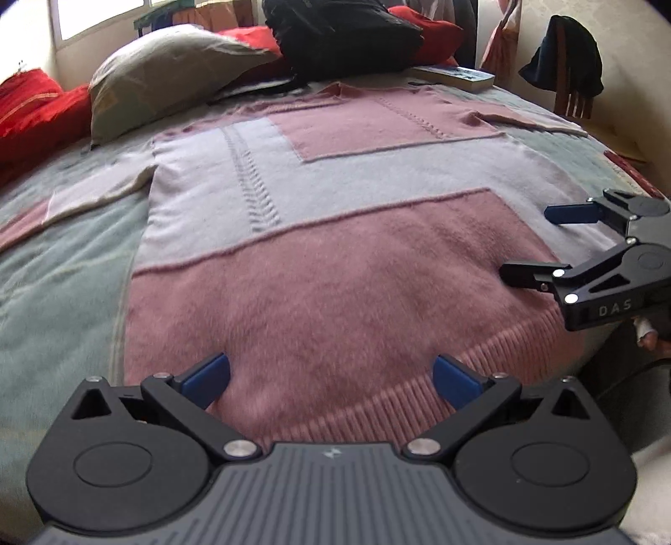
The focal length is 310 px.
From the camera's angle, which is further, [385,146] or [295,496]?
[385,146]

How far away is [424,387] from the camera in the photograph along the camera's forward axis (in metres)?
0.140

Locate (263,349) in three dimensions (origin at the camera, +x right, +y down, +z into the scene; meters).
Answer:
(-0.033, 0.033, 0.148)

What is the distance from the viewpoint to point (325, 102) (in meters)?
0.432

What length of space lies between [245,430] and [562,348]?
188mm

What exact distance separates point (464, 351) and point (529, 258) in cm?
10.1

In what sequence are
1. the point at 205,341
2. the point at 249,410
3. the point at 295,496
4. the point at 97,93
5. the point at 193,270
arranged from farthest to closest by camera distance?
1. the point at 97,93
2. the point at 193,270
3. the point at 205,341
4. the point at 249,410
5. the point at 295,496

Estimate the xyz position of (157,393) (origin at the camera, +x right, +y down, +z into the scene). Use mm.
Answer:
(-51, 32, 77)

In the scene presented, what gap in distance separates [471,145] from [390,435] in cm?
32.7

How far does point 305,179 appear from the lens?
258 millimetres

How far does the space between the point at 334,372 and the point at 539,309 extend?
0.136 meters

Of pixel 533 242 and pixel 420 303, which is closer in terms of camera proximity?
pixel 420 303

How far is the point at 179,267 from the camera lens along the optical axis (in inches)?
7.35

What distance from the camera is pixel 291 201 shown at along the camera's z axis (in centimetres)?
23.4

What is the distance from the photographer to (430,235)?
205mm

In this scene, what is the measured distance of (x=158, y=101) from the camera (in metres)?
0.499

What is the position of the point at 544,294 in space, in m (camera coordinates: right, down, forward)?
(0.142, 0.008, 0.174)

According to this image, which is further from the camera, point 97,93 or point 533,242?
point 97,93

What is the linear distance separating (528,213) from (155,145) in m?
0.455

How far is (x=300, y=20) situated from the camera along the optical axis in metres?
0.505

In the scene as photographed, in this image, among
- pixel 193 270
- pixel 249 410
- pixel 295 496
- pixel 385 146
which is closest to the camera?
pixel 295 496

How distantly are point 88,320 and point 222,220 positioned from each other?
4.88 inches

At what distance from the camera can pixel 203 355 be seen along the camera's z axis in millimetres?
145
